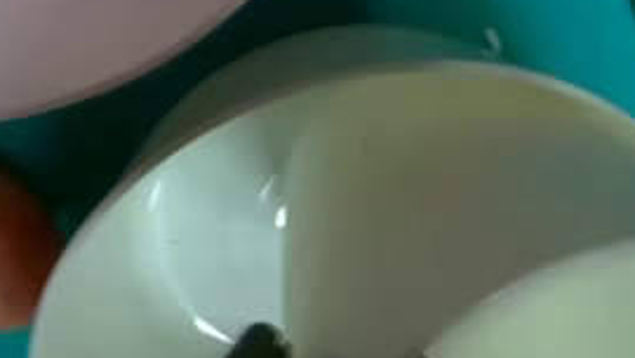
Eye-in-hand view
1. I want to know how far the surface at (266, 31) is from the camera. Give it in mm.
149 mm.
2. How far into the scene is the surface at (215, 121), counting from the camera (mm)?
129 mm.
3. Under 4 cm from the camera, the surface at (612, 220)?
No.
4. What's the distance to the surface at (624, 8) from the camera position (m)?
0.155 m.
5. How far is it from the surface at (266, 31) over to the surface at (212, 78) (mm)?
14 mm.
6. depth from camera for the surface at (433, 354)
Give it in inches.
2.9 in.
